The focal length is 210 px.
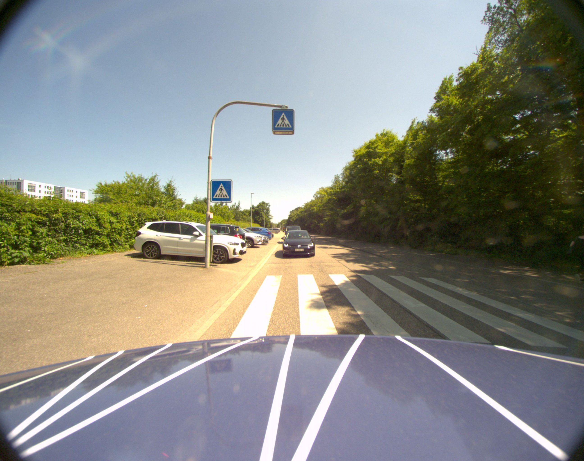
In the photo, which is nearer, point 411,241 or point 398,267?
point 398,267

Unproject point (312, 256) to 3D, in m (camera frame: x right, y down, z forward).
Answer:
(1.09, 1.30, 11.46)

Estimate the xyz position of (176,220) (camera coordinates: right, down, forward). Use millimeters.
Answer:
(-8150, -852, 14394)

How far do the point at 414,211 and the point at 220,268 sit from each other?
17.4m

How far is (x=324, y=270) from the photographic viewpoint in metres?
8.19

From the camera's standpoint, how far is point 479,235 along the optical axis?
42.0ft

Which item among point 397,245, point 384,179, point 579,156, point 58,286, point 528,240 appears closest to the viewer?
point 58,286

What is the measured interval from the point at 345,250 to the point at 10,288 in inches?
637

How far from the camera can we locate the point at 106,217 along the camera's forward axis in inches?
363

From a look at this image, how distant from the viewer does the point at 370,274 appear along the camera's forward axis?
7641 millimetres

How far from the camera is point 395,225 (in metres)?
21.4

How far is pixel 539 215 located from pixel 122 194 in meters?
24.6

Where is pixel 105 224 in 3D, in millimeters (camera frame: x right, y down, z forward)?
(-8098, -343, 8843)

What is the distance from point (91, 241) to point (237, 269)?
251 inches

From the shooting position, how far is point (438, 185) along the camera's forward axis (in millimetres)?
15210

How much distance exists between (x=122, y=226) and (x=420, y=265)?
562 inches

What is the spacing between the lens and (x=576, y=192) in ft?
29.7

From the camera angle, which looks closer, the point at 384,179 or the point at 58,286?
the point at 58,286

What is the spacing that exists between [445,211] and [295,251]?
37.9ft

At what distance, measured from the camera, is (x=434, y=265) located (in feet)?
32.1

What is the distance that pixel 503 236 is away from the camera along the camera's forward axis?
10.6 m

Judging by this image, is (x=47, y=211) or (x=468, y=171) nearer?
(x=47, y=211)

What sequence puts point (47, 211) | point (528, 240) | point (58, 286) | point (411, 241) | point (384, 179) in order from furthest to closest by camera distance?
1. point (384, 179)
2. point (411, 241)
3. point (528, 240)
4. point (47, 211)
5. point (58, 286)
